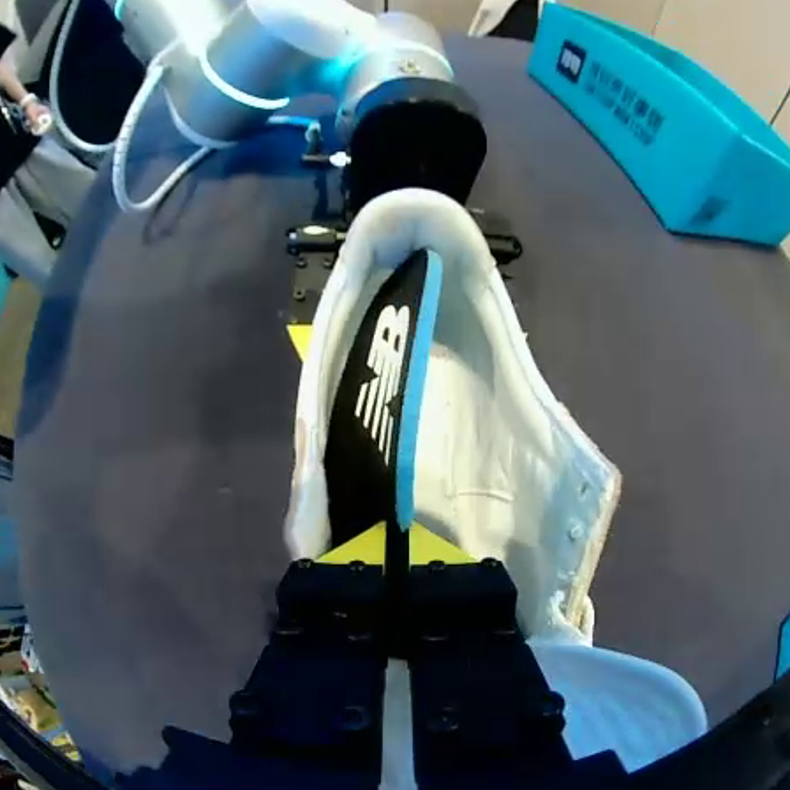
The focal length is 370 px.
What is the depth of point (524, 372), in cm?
12.5
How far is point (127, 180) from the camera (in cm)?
30.0
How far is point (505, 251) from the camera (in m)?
0.196
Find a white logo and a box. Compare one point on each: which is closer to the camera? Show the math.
White logo: pixel (387, 346), depth ~ 11.9 cm
Box: pixel (653, 117), depth ~ 22.7 cm
Compare the depths: 11.9 < 22.7
Closer: white logo
